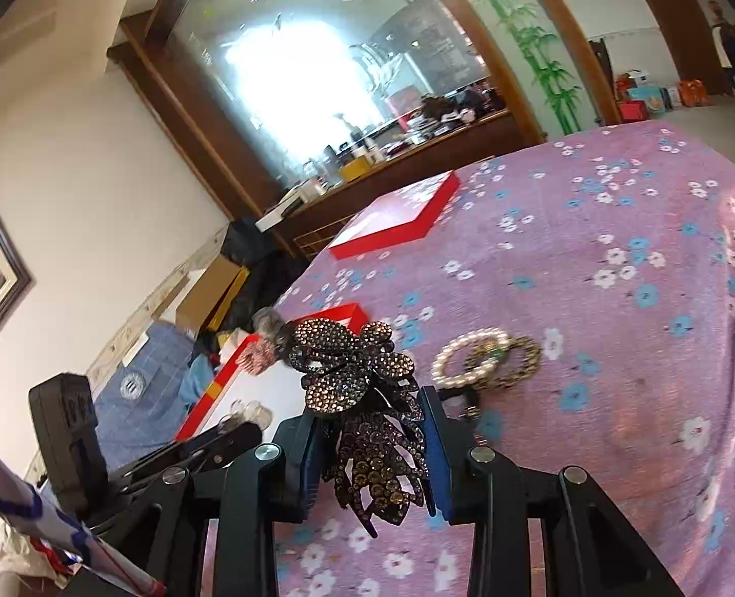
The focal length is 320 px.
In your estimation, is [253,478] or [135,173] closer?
[253,478]

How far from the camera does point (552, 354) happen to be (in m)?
0.213

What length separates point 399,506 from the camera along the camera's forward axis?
0.088 metres

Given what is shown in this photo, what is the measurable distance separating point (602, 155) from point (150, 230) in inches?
77.95

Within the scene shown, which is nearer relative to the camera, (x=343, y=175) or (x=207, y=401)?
(x=207, y=401)

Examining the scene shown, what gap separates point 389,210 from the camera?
2.144 ft

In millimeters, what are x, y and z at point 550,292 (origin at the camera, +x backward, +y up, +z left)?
(-263, 8, -173)

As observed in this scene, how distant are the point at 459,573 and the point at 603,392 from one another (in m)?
0.148

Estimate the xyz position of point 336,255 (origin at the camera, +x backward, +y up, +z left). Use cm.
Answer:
(-68.2, 9.3, 6.7)

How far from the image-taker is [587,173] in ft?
1.264

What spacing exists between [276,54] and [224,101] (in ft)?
1.493

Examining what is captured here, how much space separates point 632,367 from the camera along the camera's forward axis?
0.158 metres

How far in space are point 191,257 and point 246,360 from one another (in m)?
1.515

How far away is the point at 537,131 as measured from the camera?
68.3 cm

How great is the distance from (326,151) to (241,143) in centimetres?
64.8

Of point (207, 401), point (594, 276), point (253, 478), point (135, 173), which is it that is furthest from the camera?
point (135, 173)

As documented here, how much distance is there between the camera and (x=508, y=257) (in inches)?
13.55

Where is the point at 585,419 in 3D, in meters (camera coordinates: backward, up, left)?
(-0.157, -0.077, -0.141)

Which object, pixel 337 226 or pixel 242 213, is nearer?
pixel 337 226

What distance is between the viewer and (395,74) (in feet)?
2.841

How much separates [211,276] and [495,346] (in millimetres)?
1265

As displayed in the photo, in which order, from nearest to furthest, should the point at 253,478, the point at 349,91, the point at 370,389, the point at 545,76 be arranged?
the point at 253,478 → the point at 370,389 → the point at 545,76 → the point at 349,91

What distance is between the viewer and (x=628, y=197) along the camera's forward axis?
285 millimetres
